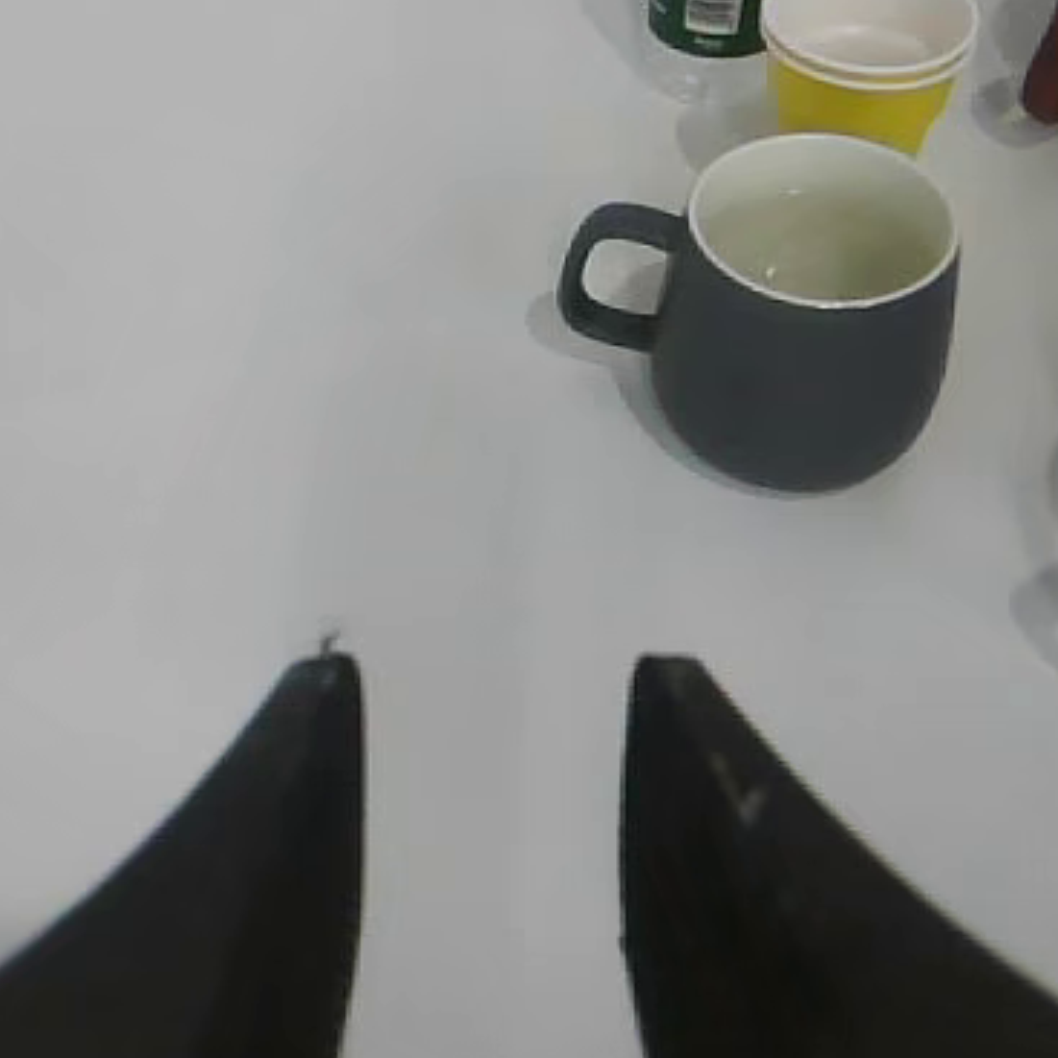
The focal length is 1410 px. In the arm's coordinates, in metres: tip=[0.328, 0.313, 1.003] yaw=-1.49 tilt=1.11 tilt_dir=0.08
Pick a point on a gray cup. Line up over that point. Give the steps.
Gray cup: at (802, 315)
Where the gripper would land: below the image
Gap right in the image ≈ 0.090 m
Gap up in the image ≈ 0.218 m
Image right, in the arm's axes = (cos(yaw), sin(yaw)) = (cos(-1.49), sin(-1.49)) = (0.081, -0.997)
Image up, in the arm's axes = (-sin(yaw), cos(yaw)) = (0.997, 0.081)
Move = gap right * image right + gap up * image up = 0.090 * (0.081, -0.997) + 0.218 * (0.997, 0.081) = (0.225, -0.072) m
Target = tip + move = (0.328, 0.313) + (0.225, -0.072) = (0.553, 0.241) m
Distance to move = sqrt(0.225^2 + (-0.072)^2) = 0.236 m
Lined up before the move (within 0.02 m)? 0.236 >= 0.02, so no
